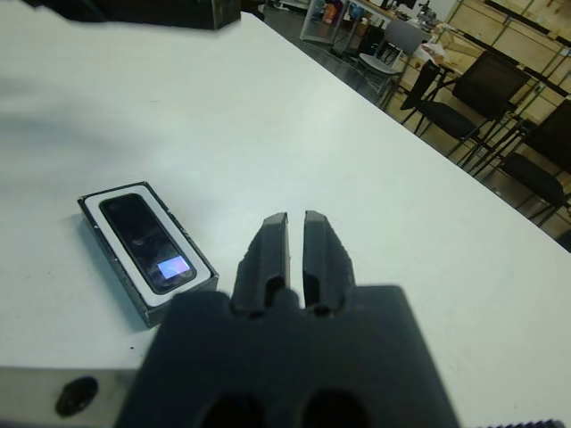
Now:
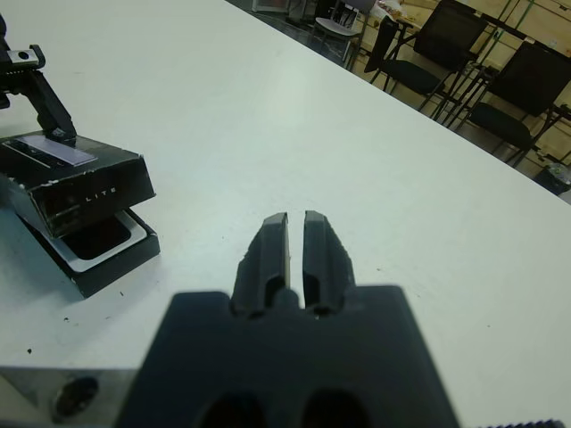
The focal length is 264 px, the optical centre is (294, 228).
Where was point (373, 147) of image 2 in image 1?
[412, 201]
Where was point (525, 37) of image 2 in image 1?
[567, 94]
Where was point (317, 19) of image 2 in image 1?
[360, 54]
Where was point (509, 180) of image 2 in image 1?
[544, 249]
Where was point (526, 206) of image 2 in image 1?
[559, 279]
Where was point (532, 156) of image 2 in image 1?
[563, 213]
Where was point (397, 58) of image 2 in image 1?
[434, 100]
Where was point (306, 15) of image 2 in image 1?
[350, 48]
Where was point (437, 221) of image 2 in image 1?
[471, 287]
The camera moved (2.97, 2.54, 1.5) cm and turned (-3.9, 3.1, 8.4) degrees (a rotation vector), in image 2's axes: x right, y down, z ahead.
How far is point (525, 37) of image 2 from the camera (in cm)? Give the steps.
In image 1: (567, 94)
Lens distortion: too large to triangulate
Depth by eye: about 193.9 cm
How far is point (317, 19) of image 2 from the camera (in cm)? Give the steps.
In image 1: (360, 54)
Lens distortion: small
With the camera's turn undone = (360, 54) rotated by (3.9, -3.1, -8.4) degrees = (320, 22)
Parallax in x = 320 - 317 = 3 px, too small to triangulate
Depth by eye: about 247.3 cm
